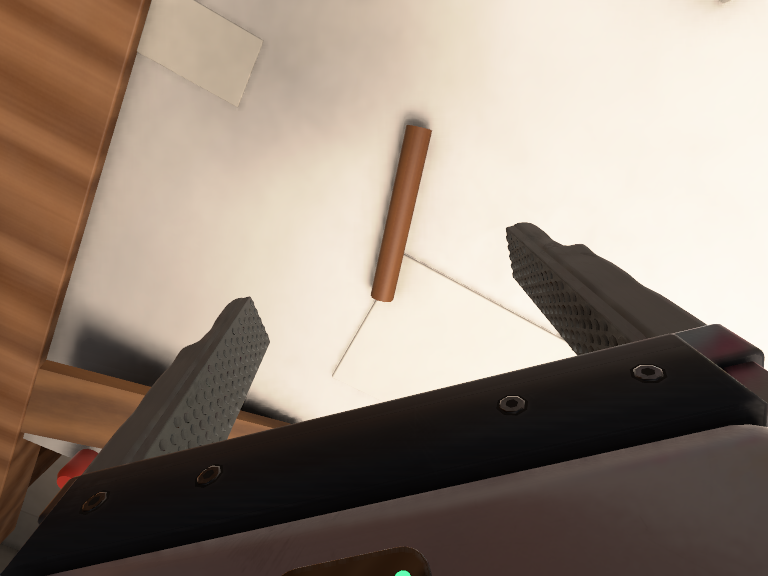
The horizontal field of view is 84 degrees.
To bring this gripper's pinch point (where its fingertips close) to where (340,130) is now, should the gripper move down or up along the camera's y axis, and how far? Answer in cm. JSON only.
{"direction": "up", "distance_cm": 12.3}

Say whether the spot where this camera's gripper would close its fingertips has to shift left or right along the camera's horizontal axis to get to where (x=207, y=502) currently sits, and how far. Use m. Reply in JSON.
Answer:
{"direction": "left", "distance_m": 0.026}

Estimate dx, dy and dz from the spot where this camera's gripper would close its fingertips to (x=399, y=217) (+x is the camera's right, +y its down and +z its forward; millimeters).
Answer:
(13, -55, 152)

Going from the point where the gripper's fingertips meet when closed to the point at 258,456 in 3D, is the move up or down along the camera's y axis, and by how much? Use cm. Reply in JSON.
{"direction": "down", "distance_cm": 2.9}

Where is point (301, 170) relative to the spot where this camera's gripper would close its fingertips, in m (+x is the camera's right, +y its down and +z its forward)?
(-0.066, -0.095, 0.163)

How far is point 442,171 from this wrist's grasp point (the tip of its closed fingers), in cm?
19.2

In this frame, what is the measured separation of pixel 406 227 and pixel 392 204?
0.021 metres

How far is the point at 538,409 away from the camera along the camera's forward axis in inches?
2.53

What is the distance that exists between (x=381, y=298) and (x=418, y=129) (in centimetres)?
13.6

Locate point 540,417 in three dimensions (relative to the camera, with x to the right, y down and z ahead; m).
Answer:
(0.023, 0.019, 0.063)

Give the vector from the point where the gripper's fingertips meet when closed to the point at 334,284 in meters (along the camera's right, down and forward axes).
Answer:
(-0.043, -0.003, 0.196)

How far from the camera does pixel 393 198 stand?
33.7 centimetres

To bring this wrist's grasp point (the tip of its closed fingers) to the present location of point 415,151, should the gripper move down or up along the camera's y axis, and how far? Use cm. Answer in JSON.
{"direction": "up", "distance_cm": 10.2}

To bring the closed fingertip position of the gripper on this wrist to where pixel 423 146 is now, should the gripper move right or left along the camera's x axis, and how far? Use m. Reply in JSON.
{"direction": "right", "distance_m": 0.030}

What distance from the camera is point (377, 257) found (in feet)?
1.222

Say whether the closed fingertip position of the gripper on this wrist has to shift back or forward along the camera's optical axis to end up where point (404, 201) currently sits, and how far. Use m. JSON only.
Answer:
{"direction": "forward", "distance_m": 0.148}

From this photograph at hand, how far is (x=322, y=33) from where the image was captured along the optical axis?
0.315 m

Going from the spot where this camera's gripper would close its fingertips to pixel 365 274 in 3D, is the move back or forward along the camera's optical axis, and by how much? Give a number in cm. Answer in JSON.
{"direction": "forward", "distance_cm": 19.2}

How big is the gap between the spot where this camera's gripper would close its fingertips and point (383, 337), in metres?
0.213

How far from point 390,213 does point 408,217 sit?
0.015m
